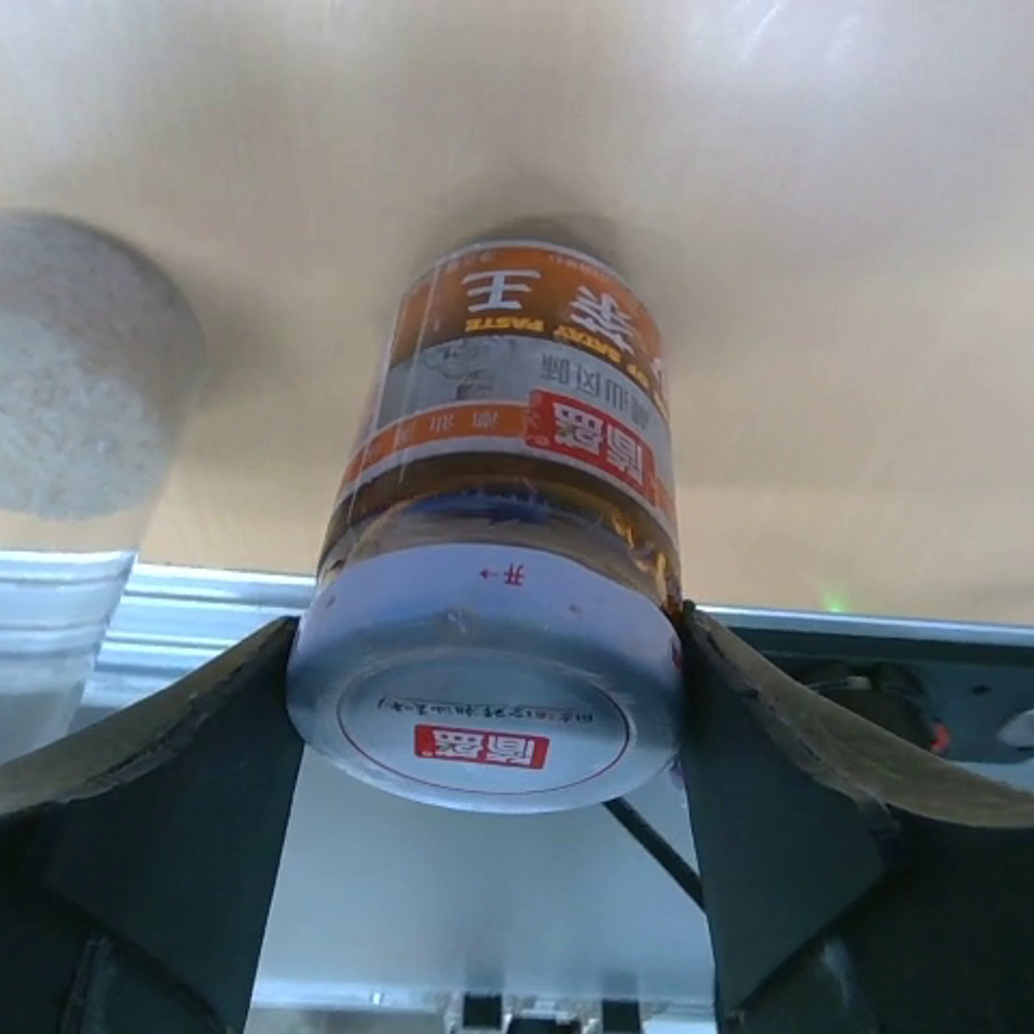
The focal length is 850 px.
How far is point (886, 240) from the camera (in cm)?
18.4
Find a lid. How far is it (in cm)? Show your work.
Location: (466, 677)
Opposite edges: (289, 678), (679, 678)
Size in the image = 679 − 289 = 390 px
True size ≈ 5.6 cm
Depth = focal length × true size ÷ size in the image = 850 × 5.6 ÷ 390 = 12.2 cm
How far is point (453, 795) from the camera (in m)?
0.14
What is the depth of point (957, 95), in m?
0.16
